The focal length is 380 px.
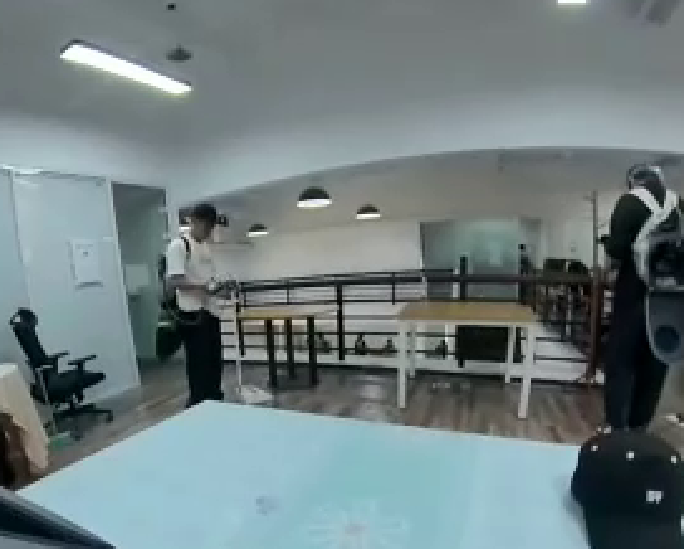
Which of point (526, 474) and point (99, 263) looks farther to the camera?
point (99, 263)

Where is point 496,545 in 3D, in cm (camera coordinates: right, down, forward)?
(22.0, 32.8, 40.8)

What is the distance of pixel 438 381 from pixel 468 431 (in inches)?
45.18

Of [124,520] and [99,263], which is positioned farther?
[99,263]

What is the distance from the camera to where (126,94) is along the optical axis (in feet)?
12.841

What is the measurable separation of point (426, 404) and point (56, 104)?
14.561 feet

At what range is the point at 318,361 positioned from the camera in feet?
14.349

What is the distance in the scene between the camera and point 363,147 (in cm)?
398.8

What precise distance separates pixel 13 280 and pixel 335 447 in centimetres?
331.9

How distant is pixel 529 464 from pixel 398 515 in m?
0.302

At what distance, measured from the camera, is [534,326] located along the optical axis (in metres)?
2.626

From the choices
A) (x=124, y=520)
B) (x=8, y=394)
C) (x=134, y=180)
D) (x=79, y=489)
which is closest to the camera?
(x=124, y=520)

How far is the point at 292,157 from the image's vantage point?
4.195 meters

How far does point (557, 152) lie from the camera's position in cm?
361.5

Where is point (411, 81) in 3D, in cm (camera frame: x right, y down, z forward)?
(70.9, -188.7, 383.5)

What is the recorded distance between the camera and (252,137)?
4302 mm

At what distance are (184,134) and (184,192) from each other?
726 millimetres

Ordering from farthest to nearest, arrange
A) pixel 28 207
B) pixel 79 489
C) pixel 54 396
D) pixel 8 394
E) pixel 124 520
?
pixel 28 207 → pixel 54 396 → pixel 8 394 → pixel 79 489 → pixel 124 520

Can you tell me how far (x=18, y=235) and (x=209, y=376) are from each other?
216.2 centimetres

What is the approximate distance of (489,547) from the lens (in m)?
0.404

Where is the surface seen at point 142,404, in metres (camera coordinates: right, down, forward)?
(-1.892, 1.173, 3.120)

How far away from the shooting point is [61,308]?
295.1 cm

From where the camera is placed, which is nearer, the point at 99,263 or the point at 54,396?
the point at 54,396
